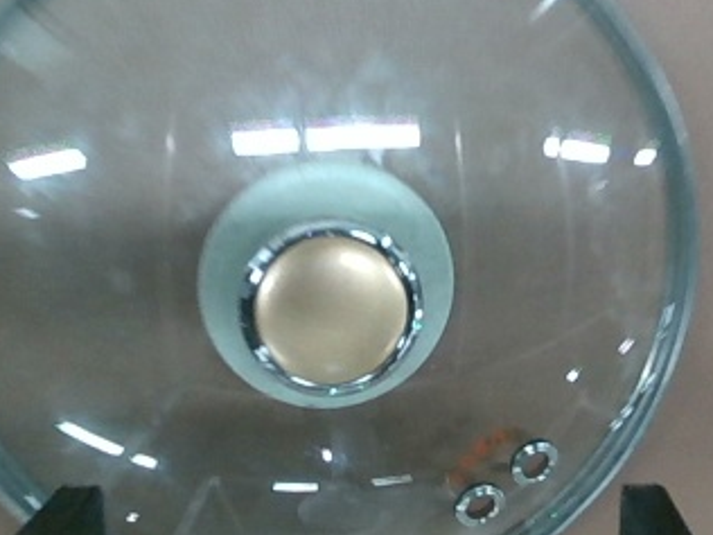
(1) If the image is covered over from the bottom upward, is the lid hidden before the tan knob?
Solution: no
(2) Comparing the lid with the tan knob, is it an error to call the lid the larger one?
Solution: no
